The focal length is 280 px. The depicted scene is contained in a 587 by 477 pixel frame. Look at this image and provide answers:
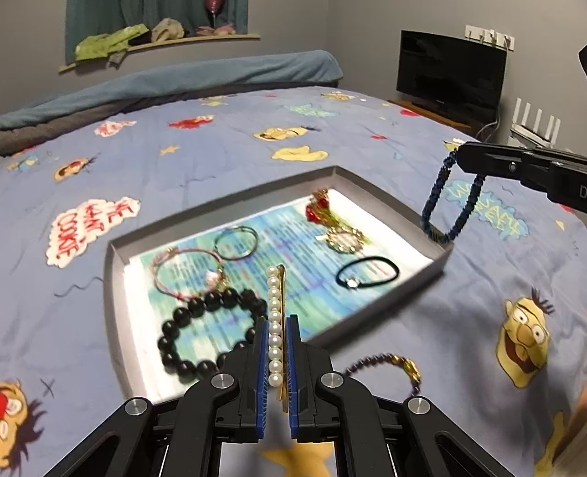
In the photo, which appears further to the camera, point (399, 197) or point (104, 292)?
point (399, 197)

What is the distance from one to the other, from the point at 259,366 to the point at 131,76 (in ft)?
3.96

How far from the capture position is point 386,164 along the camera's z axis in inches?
18.43

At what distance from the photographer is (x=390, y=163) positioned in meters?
0.47

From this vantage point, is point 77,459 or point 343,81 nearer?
point 77,459

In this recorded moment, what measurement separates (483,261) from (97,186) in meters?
0.59

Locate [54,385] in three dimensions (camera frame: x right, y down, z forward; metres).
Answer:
(-0.195, 0.117, 0.143)

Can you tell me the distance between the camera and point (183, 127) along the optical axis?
652mm

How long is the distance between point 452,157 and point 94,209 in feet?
1.44

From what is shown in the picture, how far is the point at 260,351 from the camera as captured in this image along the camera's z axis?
93 mm

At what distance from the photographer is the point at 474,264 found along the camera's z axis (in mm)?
260

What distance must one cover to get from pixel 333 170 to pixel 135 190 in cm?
30.1

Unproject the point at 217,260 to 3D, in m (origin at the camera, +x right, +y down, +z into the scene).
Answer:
(-0.075, 0.021, 0.268)

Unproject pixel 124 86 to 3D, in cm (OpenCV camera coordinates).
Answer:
(-63.7, -60.4, 82.5)

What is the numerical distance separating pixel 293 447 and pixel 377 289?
5.92 inches

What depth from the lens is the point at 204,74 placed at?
979mm

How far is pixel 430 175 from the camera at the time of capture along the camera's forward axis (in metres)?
0.44

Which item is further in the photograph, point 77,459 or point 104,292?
point 104,292

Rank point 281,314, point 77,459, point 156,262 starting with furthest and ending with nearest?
point 156,262 → point 281,314 → point 77,459

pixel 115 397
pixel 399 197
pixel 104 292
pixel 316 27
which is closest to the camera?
pixel 115 397

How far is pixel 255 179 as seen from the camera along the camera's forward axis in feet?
1.32

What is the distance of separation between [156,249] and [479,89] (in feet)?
5.25

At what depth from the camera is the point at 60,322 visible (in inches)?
7.53
